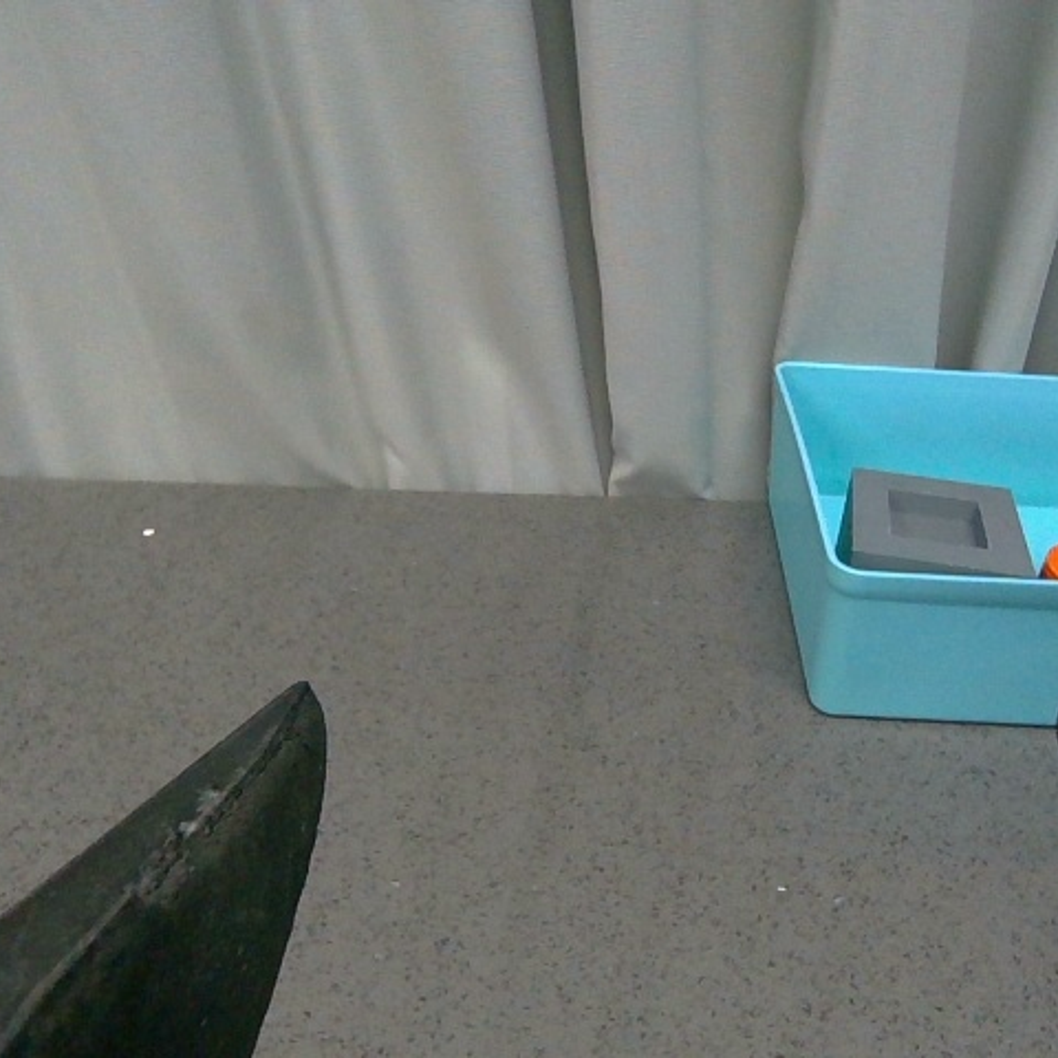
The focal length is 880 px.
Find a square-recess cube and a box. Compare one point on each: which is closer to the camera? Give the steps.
Square-recess cube: pixel (904, 523), depth ~ 48.6 cm
Box: pixel (895, 644), depth ~ 43.0 cm
Compare the depths: 43.0 < 48.6
Closer to the camera: box
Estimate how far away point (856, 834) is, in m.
0.406
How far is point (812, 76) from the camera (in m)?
0.497
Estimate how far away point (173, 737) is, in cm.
44.2
